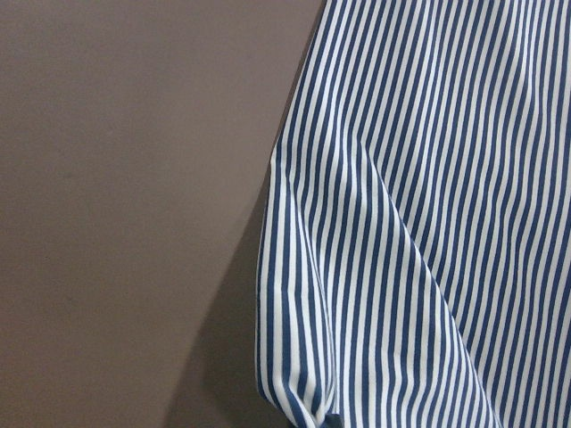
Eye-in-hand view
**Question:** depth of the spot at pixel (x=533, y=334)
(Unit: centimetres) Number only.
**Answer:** 23.4

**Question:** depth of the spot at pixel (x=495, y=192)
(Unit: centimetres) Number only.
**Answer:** 24.5

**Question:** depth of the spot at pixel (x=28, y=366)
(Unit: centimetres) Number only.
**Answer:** 21.3

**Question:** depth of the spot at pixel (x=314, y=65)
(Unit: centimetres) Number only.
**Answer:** 24.8

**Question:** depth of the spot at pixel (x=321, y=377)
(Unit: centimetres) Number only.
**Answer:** 19.0

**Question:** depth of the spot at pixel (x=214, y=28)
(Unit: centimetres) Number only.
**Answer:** 25.0

